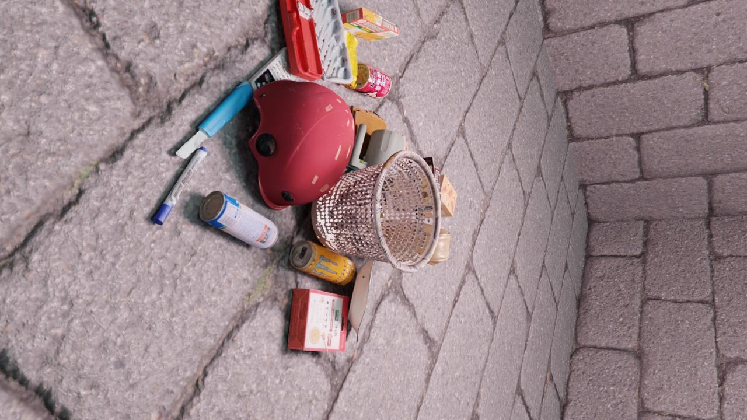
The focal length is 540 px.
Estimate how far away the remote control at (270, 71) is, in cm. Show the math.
Edges: (248, 83), (288, 64)
Physical size across the view ≈ 8.2 cm
Apparent size = √((288 - 248)² + (83 - 64)²) = 44 px
Distance = focal length · physical size / apparent size = 540 · 8.2 / 44 = 100.6 cm
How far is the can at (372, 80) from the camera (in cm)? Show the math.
Edges: (357, 75), (390, 88)
Physical size across the view ≈ 8.2 cm
Apparent size = √((390 - 357)² + (88 - 75)²) = 35 px
Distance = focal length · physical size / apparent size = 540 · 8.2 / 35 = 126.5 cm
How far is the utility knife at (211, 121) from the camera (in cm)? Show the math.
Edges: (251, 85), (180, 157)
Physical size across the view ≈ 16.4 cm
Apparent size = √((251 - 180)² + (157 - 85)²) = 101 px
Distance = focal length · physical size / apparent size = 540 · 16.4 / 101 = 87.7 cm
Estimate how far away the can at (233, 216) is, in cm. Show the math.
Edges: (201, 201), (277, 239)
Physical size across the view ≈ 13.9 cm
Apparent size = √((277 - 201)² + (239 - 201)²) = 85 px
Distance = focal length · physical size / apparent size = 540 · 13.9 / 85 = 88.3 cm
